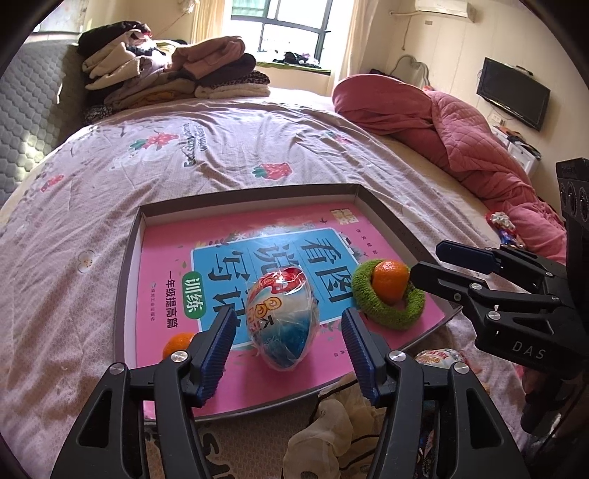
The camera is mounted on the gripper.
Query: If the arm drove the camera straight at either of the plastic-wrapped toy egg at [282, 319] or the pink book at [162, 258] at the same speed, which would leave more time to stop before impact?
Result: The pink book.
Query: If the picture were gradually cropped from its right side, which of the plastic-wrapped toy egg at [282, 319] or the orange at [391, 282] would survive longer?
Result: The plastic-wrapped toy egg.
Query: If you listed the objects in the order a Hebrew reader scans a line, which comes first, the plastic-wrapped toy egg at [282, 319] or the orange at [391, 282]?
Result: The orange.
